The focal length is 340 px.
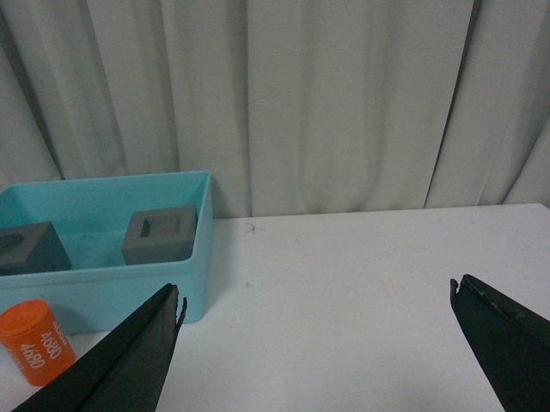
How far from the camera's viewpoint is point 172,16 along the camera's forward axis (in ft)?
1.405

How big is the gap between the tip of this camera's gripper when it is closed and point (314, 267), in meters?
0.416

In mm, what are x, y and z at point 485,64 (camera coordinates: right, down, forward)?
(300, -207, 482)

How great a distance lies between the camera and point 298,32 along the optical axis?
1.472 feet

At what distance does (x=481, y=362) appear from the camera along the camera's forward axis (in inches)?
3.54

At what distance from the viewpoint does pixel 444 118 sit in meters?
0.527

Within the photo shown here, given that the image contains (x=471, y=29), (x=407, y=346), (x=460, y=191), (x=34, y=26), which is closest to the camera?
(x=407, y=346)

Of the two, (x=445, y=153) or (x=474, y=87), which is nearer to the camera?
(x=474, y=87)

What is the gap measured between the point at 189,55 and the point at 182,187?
0.204 m

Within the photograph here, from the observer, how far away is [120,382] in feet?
0.229

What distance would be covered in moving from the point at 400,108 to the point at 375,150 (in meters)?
0.079

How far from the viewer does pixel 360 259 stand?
52.0 centimetres

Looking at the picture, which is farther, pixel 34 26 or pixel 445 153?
pixel 445 153

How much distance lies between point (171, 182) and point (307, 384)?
1.196 ft

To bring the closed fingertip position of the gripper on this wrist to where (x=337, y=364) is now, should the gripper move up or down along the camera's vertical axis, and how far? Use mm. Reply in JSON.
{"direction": "down", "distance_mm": 147}

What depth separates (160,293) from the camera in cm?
9.2

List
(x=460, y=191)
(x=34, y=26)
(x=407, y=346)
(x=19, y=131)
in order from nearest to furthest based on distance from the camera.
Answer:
(x=407, y=346) < (x=34, y=26) < (x=19, y=131) < (x=460, y=191)

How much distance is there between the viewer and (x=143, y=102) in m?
0.498

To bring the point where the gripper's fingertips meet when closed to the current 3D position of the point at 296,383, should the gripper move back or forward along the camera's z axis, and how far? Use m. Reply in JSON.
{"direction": "forward", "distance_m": 0.255}

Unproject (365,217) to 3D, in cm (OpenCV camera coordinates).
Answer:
(16.3, 1.4, 62.0)

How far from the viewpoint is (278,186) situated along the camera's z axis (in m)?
0.592

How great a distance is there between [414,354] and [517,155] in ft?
1.412

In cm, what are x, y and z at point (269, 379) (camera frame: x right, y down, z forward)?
(-0.6, 17.9, 35.8)

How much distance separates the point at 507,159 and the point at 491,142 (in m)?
0.069

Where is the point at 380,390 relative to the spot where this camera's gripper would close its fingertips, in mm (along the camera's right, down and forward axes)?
(99, 162, 245)

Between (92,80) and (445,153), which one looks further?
(445,153)

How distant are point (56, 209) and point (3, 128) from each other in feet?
0.458
